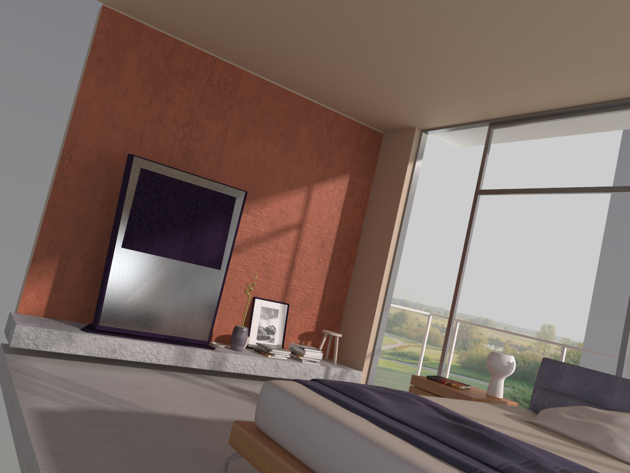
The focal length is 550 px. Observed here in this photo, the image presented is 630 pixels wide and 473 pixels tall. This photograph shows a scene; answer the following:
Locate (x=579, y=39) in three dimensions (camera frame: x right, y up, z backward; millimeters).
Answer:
(1831, 1367, -3781)

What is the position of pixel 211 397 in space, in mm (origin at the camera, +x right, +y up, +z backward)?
(-856, -1329, -4508)

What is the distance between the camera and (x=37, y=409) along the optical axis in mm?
3256

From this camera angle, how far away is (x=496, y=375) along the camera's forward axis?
13.9ft

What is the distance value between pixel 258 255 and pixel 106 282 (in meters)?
1.77

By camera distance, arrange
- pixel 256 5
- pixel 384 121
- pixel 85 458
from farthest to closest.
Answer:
pixel 384 121, pixel 256 5, pixel 85 458

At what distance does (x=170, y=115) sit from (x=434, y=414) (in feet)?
13.0

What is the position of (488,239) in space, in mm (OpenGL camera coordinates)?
(7242, -116, -22816)

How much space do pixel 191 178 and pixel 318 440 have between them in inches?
133

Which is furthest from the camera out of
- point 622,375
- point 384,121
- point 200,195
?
point 384,121

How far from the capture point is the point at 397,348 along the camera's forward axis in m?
22.7

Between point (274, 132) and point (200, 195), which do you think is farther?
point (274, 132)

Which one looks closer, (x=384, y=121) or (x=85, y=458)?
(x=85, y=458)

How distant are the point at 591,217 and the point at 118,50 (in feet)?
71.9

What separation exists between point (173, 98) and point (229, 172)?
0.93m

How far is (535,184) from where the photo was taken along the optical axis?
22886 millimetres

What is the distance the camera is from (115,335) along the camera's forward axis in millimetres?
4723

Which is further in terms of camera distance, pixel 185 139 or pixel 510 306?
pixel 510 306

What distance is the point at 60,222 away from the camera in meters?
4.90

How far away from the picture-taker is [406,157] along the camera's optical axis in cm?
643

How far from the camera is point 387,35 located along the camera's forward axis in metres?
4.36

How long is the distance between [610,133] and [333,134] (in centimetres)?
2060

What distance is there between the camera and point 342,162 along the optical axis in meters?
6.57
